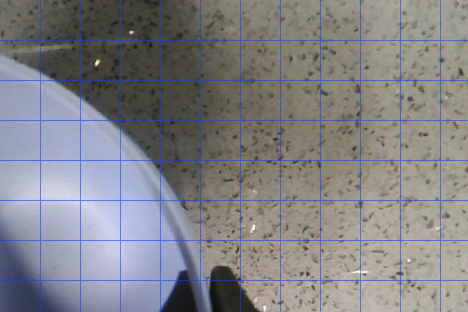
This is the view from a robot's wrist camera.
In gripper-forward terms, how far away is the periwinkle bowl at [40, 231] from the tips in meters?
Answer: 0.033 m
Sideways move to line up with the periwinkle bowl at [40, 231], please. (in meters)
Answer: 0.060 m left
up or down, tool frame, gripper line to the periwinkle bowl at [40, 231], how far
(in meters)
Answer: 0.006 m up
